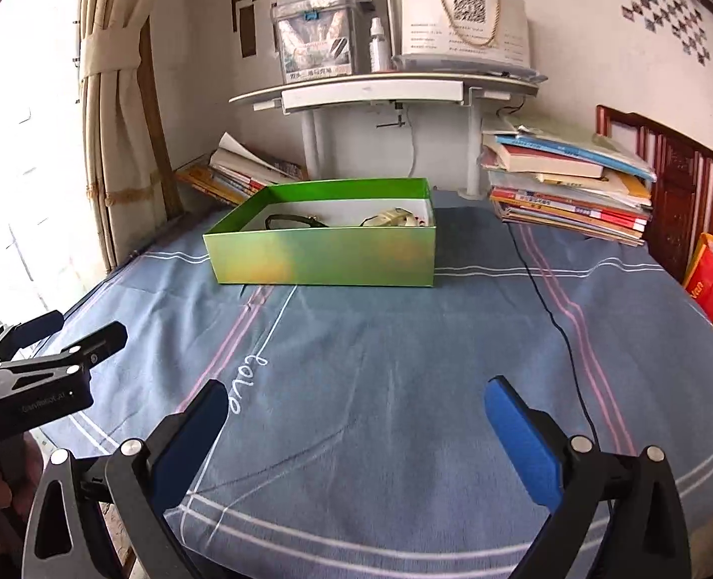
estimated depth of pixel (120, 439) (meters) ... 0.189
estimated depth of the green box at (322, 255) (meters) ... 0.336
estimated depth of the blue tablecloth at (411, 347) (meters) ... 0.270
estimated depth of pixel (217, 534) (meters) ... 0.137
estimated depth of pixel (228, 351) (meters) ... 0.282
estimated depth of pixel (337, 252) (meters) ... 0.332
